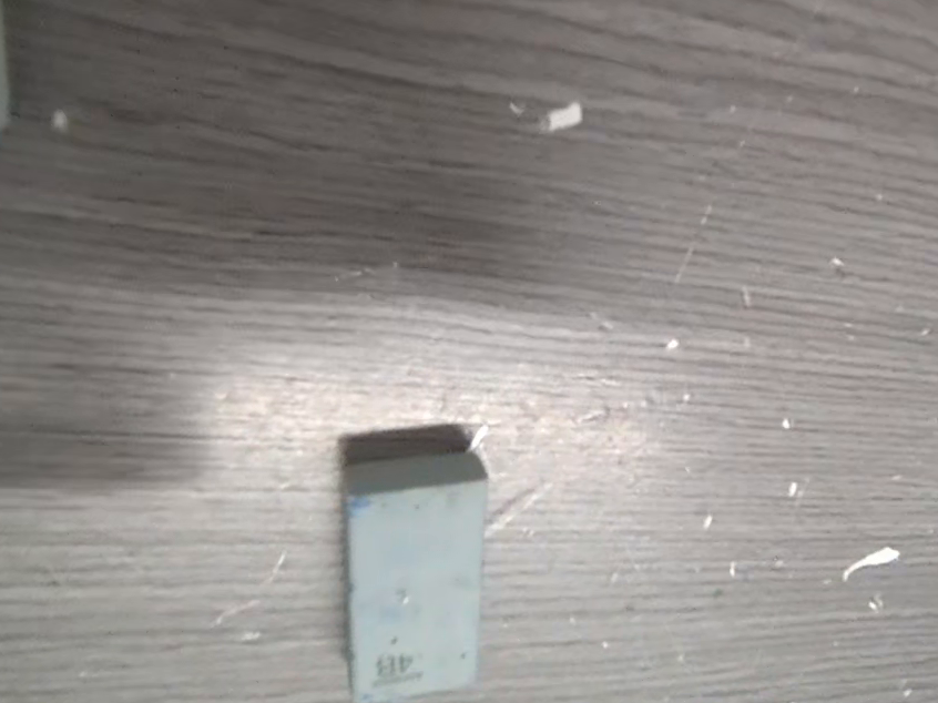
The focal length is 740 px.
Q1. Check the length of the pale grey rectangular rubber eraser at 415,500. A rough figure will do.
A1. About 5 cm

